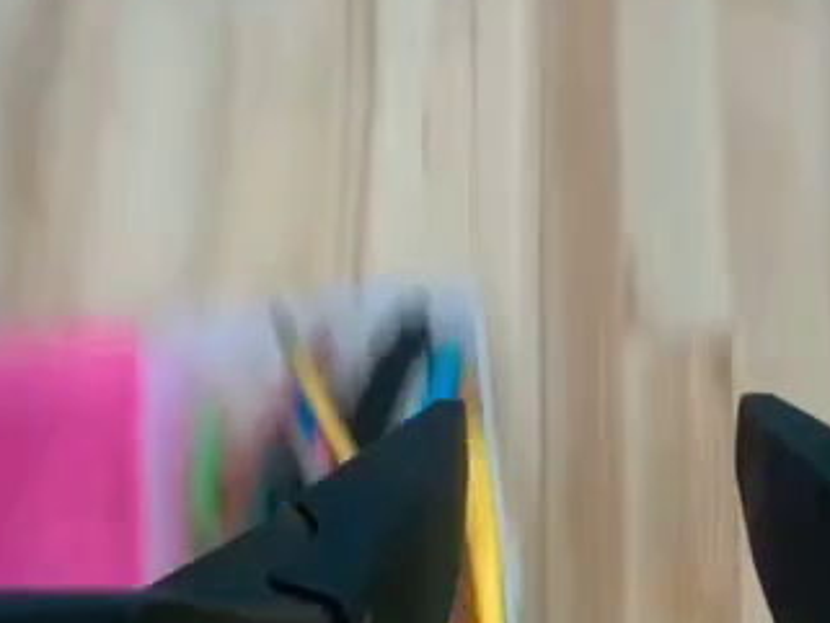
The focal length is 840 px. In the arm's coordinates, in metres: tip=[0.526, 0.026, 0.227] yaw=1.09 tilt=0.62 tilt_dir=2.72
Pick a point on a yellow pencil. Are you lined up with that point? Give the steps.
Yellow pencil: at (321, 409)
Going straight down, the gripper lands at: (584, 496)
Offset right in the image: about -0.104 m
Offset up in the image: about 0.034 m
Image right, in the arm's axes = (cos(yaw), sin(yaw)) = (cos(1.09), sin(1.09)) = (0.462, 0.887)
Image up, in the arm's axes = (-sin(yaw), cos(yaw)) = (-0.887, 0.462)
Move = offset right * image right + offset up * image up = -0.104 * (0.462, 0.887) + 0.034 * (-0.887, 0.462) = (-0.078, -0.077) m
Goal = tip + move = (0.526, 0.026) + (-0.078, -0.077) = (0.448, -0.051) m
Length of the move = sqrt((-0.078)^2 + (-0.077)^2) = 0.110 m
Lined up (within 0.02 m)? 0.110 >= 0.02, so no
